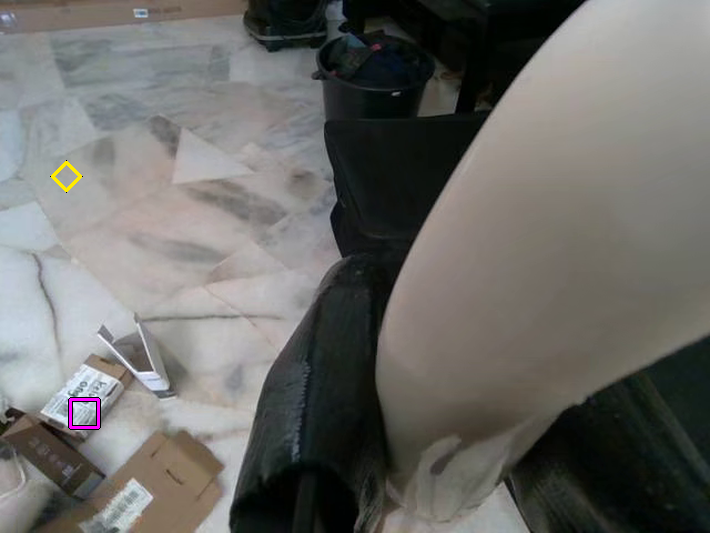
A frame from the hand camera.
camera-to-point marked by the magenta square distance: 72 centimetres.
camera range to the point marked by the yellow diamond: 114 centimetres.
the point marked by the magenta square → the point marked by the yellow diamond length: 69 centimetres.
